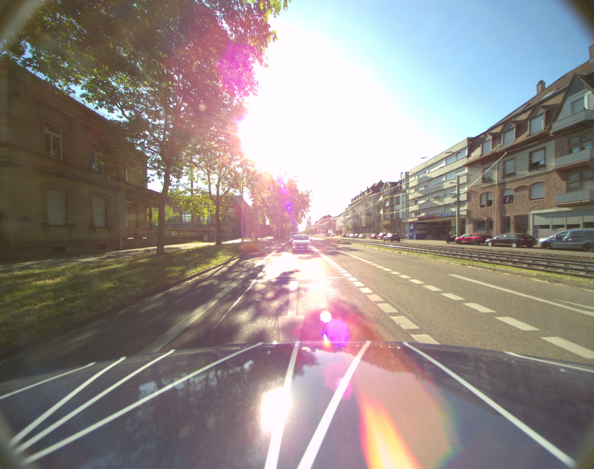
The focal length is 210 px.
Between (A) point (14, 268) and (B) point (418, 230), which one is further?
(B) point (418, 230)

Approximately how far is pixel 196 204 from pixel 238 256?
38.8 feet

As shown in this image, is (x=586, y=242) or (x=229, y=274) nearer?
(x=229, y=274)

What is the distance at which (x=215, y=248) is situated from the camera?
65.7 feet

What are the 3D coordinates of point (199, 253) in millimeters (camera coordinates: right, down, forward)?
(-7349, 1219, 15553)

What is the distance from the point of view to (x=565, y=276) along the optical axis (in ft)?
23.7

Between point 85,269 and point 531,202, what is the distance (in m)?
38.2

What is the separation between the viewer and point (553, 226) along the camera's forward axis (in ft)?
70.9

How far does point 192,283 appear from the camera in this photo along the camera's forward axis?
756 cm

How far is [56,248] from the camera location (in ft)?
39.5

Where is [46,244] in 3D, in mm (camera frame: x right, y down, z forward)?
(-13895, 396, 11517)

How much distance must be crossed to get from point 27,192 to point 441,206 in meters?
48.7

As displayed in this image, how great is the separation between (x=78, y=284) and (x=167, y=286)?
2.49 m

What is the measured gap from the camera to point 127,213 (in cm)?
1974

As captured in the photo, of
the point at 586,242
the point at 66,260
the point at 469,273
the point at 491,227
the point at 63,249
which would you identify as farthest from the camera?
the point at 491,227

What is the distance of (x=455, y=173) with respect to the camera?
35.2 metres

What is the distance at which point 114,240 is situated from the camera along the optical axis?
15.8 meters

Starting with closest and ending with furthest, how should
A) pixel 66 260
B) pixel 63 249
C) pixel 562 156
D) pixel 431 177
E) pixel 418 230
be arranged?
pixel 66 260, pixel 63 249, pixel 562 156, pixel 431 177, pixel 418 230

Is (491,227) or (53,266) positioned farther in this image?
(491,227)

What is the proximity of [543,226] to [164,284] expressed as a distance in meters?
35.2

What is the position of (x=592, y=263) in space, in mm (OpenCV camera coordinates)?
(13904, 1272, 9850)

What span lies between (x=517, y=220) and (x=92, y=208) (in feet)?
138

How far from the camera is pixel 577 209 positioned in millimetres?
19507
